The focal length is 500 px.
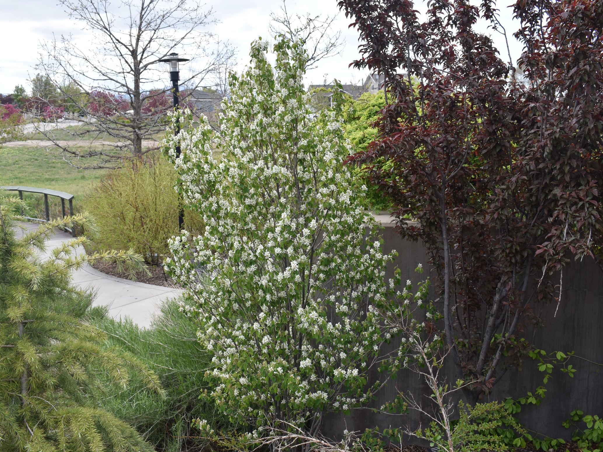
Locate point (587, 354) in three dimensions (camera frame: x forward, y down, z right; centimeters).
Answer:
(385, 99, 221)

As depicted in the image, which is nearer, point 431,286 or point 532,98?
point 532,98

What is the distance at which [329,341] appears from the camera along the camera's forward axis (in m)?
3.40

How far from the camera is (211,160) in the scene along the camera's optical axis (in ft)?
11.5

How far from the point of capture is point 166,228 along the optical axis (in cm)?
899

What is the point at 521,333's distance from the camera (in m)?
3.47

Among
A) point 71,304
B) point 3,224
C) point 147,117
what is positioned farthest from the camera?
point 147,117

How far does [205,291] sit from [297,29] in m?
10.7

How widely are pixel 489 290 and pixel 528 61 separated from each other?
1.51 metres

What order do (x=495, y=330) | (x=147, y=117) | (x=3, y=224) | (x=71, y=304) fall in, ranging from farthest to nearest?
1. (x=147, y=117)
2. (x=495, y=330)
3. (x=71, y=304)
4. (x=3, y=224)

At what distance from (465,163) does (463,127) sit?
14.0 inches

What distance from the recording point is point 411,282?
12.9 feet

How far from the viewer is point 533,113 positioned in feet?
9.60

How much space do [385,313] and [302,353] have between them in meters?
0.75

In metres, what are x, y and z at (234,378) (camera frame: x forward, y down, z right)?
(3.31, 1.00, -0.44)

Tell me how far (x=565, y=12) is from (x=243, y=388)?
2951 mm

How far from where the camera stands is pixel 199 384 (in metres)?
4.09

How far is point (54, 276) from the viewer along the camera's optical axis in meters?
2.68

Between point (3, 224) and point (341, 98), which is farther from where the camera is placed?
point (341, 98)

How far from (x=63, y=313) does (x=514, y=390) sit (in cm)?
331

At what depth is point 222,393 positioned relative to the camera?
348 centimetres

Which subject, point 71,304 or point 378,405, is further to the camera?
point 378,405

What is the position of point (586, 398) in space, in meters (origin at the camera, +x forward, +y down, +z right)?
(3.90, 1.35, 2.23)
